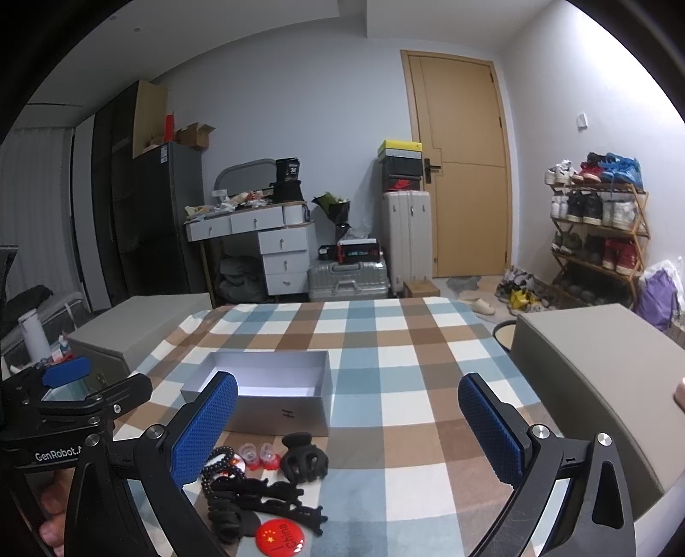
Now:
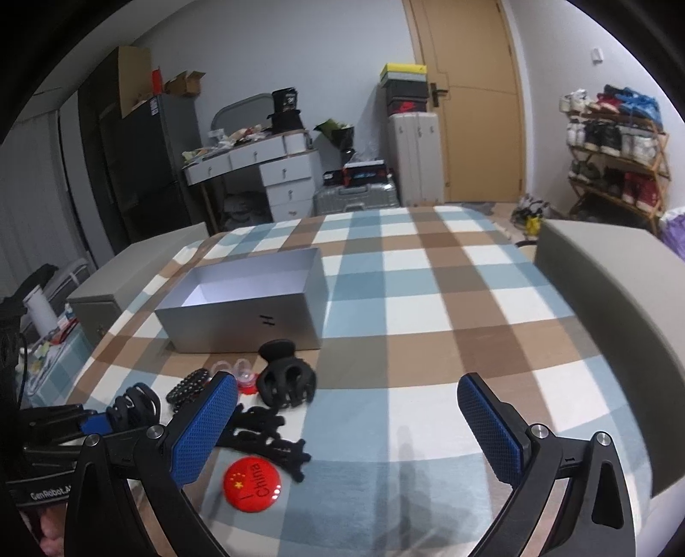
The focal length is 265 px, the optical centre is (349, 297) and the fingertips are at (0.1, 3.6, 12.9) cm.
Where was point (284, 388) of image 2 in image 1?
[305, 469]
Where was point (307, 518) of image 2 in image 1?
out of view
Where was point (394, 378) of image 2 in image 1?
[389, 461]
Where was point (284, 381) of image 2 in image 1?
[304, 464]
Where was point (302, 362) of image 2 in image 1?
[317, 448]
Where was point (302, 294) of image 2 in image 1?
[319, 398]
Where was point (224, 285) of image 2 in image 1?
[241, 373]
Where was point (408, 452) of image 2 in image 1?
[403, 514]
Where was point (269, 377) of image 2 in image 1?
[291, 460]
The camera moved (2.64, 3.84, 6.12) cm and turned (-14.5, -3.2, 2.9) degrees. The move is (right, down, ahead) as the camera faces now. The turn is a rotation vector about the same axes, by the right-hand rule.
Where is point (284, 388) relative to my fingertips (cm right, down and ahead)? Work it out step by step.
Match in image 1: (305, 469)
Lens distortion: large, but it has little effect on this depth
Without the rotation = (305, 469) rotated by (14.5, 3.2, -2.9) degrees = (330, 386)
Shift in x = 330 - 284 = 46 px
Pixels from centre = 330 - 349 = -19 px
Depth = (focal length * move right - pixels from centre * move ahead) / shift = (265 * 2.64 - (-19) * 6.12) / 46 = (699.6 - (-116.28)) / 46 = 815.88 / 46 = 17.7 cm
Right of the camera: about -4.7 cm
Down from the camera: about 6.5 cm
Offset = (right, down, depth) - fingertips = (-4.7, 6.5, 17.7) - (0.1, 3.6, 12.9) = (-4.8, 2.9, 4.8) cm
Would the fingertips close on that exact spot? no
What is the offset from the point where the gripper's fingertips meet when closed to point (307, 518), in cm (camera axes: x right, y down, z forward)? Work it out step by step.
Match in image 1: out of view, so can't triangulate
Estimated depth: about 11.8 cm
Right of the camera: about -2.6 cm
Down from the camera: about 13.5 cm
Offset = (right, down, depth) - fingertips = (-2.6, 13.5, 11.8) - (0.1, 3.6, 12.9) = (-2.7, 9.9, -1.1) cm
Would the fingertips close on that exact spot? no
